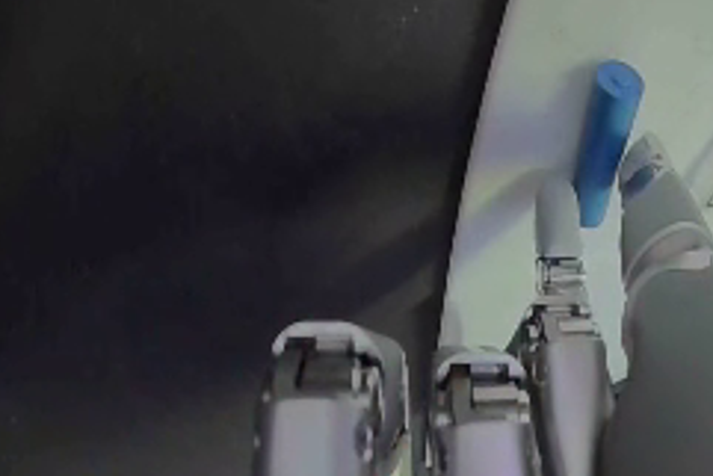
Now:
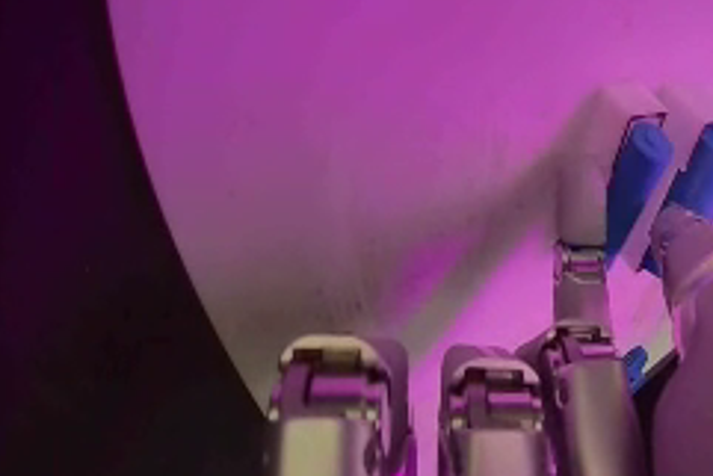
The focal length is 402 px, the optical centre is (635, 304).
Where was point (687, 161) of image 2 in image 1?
out of view
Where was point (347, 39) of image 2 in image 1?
out of view
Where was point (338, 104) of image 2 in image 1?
[635, 6]
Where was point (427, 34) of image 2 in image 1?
out of view
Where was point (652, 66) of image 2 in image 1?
out of view
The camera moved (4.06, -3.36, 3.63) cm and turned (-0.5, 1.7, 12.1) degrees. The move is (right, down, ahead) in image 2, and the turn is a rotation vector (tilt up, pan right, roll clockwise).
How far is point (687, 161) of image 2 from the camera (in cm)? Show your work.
Match in image 1: out of view, so can't triangulate
Depth ≈ 14.3 cm
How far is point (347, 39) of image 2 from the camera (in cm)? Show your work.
Match in image 1: out of view, so can't triangulate
Depth ≈ 5.6 cm
